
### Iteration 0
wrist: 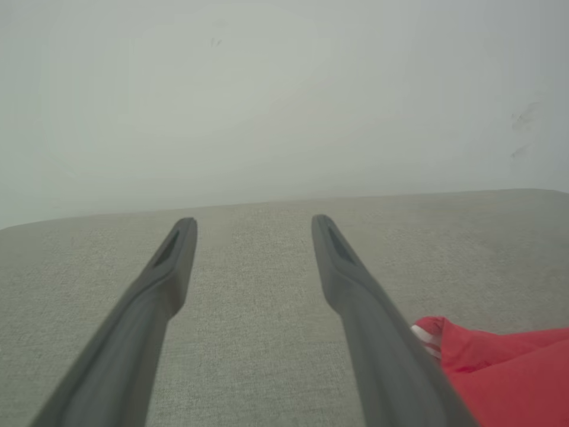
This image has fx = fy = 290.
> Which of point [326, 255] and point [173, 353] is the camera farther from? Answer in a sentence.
Comparing how far point [326, 255] and point [173, 353] are from the camera, the farther is point [173, 353].
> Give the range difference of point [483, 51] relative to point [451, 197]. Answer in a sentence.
The depth of point [483, 51] exceeds that of point [451, 197] by 10.5 centimetres.
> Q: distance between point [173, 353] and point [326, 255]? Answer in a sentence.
Measured in 3D, the distance from point [173, 353] to point [326, 255] is 20.7 centimetres.
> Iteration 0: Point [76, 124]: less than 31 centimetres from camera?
no
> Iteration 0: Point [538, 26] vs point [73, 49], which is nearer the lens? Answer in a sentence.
For point [538, 26] versus point [73, 49], closer to the camera is point [73, 49].

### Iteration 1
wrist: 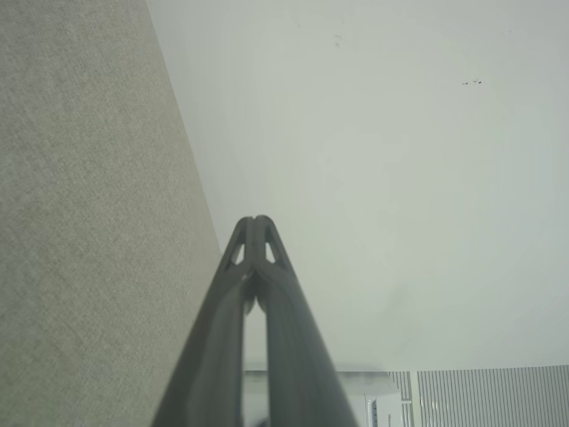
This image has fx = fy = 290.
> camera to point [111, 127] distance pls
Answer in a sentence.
Point [111, 127] has a depth from the camera of 22.0 centimetres.
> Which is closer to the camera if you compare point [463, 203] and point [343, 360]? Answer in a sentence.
Between point [463, 203] and point [343, 360], the one that comes first in depth is point [463, 203].
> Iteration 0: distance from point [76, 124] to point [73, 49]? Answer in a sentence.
distance from point [76, 124] to point [73, 49] is roughly 14.1 centimetres
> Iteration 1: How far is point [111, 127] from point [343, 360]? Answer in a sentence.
A string stretched from point [111, 127] to point [343, 360] would measure 131.8 centimetres.
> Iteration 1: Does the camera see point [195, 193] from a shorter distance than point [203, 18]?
yes
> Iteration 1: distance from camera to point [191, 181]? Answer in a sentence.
The range from the camera to point [191, 181] is 40.7 centimetres.
